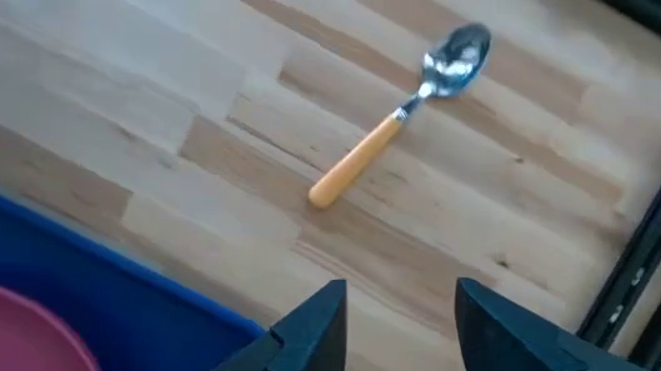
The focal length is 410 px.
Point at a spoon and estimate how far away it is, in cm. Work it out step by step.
Pixel: (455, 58)
Edges: (312, 203), (486, 29)
Span in the image = sqrt((486 - 312)^2 + (203 - 29)^2) = 246 px
Real span ≈ 19.2 cm
Depth = focal length * real span / span in the image = 410 * 19.2 / 246 = 32.0 cm
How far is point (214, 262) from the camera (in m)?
0.344
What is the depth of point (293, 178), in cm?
33.9
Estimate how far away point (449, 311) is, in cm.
35.5
